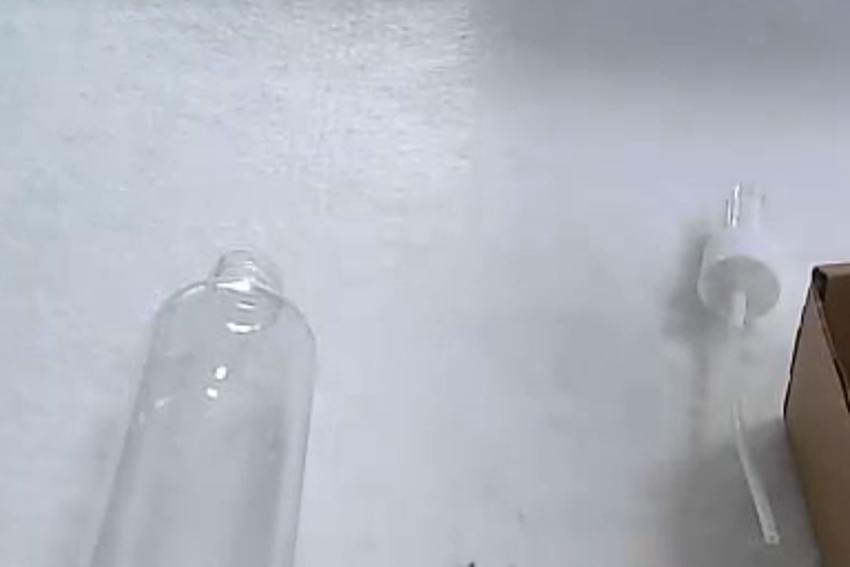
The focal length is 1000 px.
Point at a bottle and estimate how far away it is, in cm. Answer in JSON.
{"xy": [191, 561], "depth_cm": 23.9}
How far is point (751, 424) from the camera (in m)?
0.27
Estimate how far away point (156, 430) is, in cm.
26.7
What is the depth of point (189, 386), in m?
0.28
